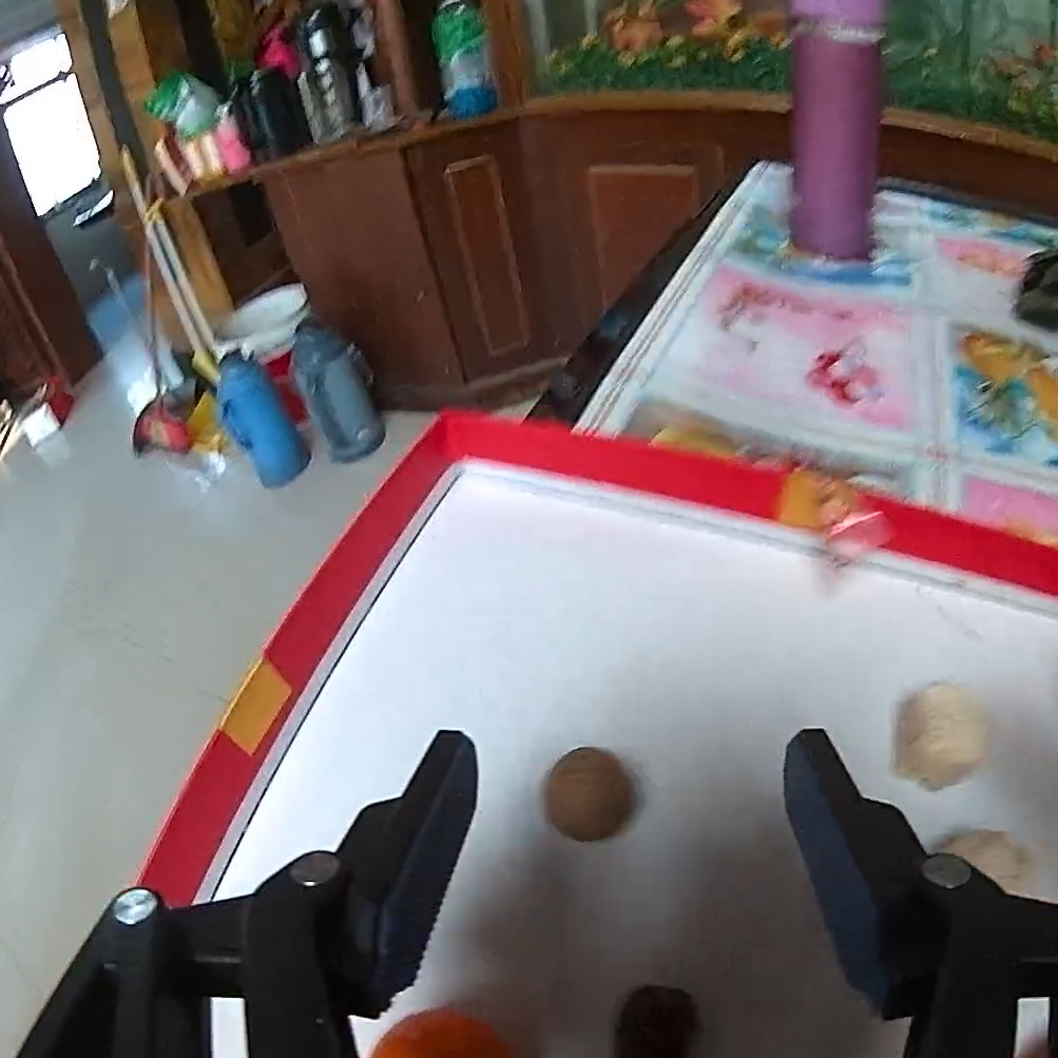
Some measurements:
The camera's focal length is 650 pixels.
- Find the distance between the red-rimmed white tray at 593,462 and the camera. Measure in cm. Leave out the unit.
= 22.4
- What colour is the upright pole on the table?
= Purple
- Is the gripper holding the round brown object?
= No, the round brown object is lying between the open jaws.
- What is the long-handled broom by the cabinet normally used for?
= It is normally used for sweeping floors.
- Can you estimate how wide the small round brown fruit at 590,791 actually is? Measure in cm. Leave out the unit.
= 2.3
